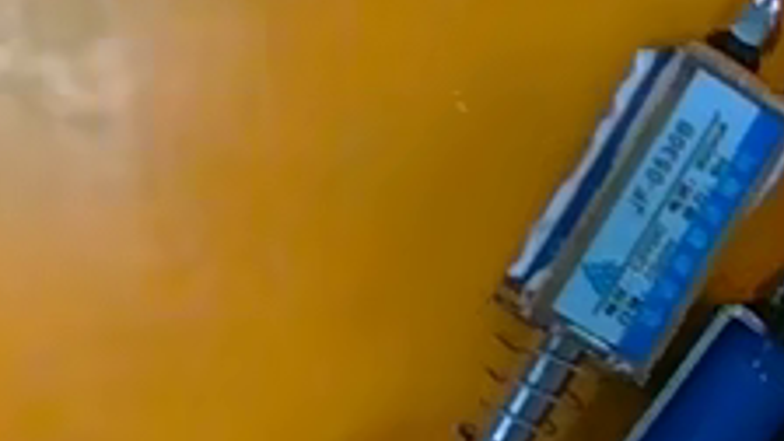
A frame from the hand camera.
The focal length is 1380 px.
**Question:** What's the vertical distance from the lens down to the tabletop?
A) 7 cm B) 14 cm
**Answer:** B)

